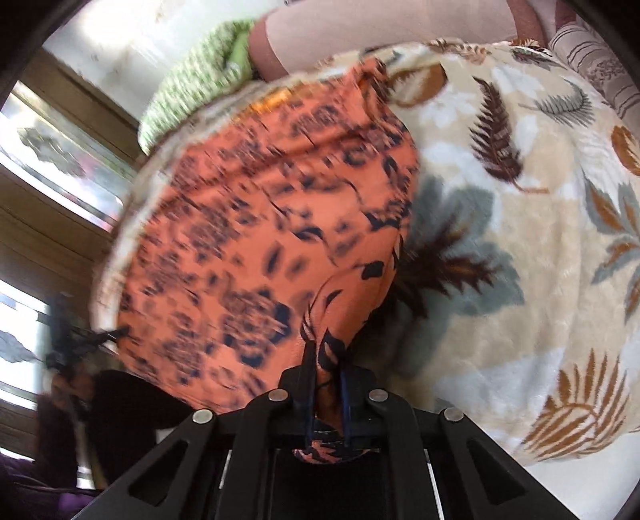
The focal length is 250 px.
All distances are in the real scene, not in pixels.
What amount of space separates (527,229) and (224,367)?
27.8cm

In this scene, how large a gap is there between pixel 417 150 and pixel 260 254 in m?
0.19

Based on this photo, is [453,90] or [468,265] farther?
[453,90]

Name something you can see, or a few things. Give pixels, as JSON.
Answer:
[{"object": "green patterned fabric", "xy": [192, 84]}]

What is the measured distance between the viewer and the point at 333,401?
93 mm

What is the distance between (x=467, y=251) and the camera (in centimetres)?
15.1

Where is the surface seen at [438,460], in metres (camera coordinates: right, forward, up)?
(0.036, 0.056, -0.056)

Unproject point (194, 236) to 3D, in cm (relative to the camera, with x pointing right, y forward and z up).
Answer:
(-17.4, 29.2, 6.0)

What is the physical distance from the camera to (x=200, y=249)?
0.899ft

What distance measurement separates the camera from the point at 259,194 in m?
0.26

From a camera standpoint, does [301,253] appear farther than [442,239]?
Yes

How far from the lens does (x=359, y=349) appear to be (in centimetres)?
16.4

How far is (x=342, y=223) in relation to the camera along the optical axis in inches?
7.60

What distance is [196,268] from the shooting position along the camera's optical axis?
265 millimetres

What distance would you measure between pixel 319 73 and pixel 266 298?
19.31 inches

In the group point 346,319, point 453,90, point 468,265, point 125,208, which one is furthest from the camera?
point 125,208

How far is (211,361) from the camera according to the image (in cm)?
21.0

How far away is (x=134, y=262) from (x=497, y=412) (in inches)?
21.11
